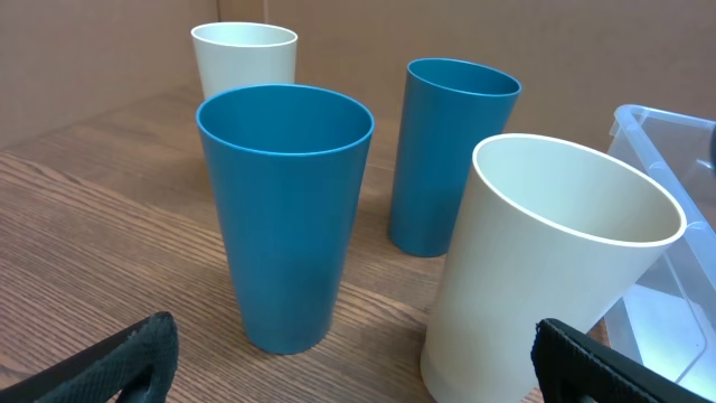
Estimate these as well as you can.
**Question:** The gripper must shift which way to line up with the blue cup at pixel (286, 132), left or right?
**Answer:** left

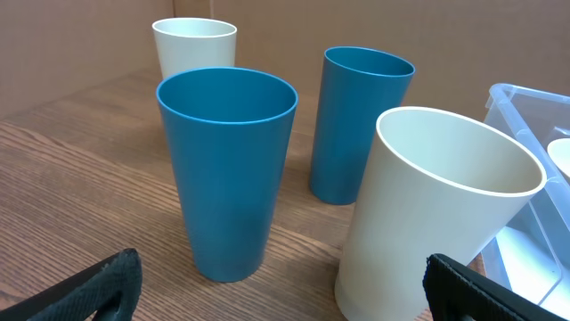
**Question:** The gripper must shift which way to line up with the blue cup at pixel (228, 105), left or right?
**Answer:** left

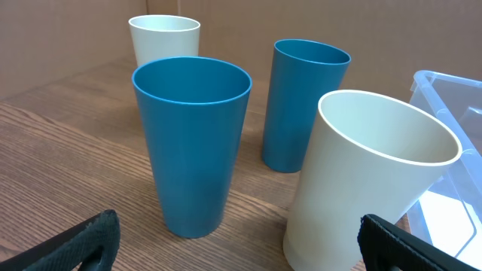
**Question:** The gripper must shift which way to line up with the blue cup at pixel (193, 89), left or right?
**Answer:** left

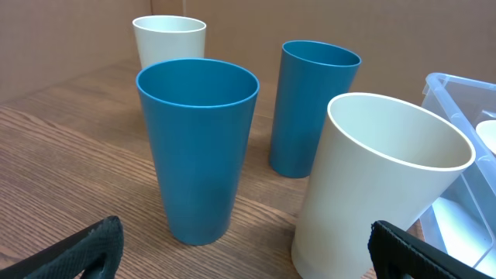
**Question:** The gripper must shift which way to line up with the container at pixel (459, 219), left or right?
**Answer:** right

